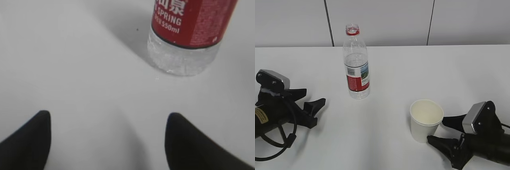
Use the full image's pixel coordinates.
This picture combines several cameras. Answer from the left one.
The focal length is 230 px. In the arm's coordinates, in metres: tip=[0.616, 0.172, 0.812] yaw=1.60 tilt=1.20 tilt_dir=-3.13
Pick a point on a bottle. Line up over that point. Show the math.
Bottle: at (192, 18)
Spot straight below the gripper: (109, 151)
Gap right in the picture ≈ 0.049 m
Gap up in the picture ≈ 0.058 m
Picture right, in the arm's axes = (cos(yaw), sin(yaw)) = (cos(1.60), sin(1.60)) = (-0.029, 1.000)
Picture up, in the arm's axes = (-sin(yaw), cos(yaw)) = (-1.000, -0.029)
Move = gap right × picture right + gap up × picture up = 0.049 × (-0.029, 1.000) + 0.058 × (-1.000, -0.029) = (-0.059, 0.047) m
Goal = tip + move = (0.616, 0.172) + (-0.059, 0.047) = (0.557, 0.219) m
Distance to move = √((-0.059)² + 0.047²) = 0.075 m
Lined up before moving (within 0.02 m)? 0.075 ≥ 0.02, so no
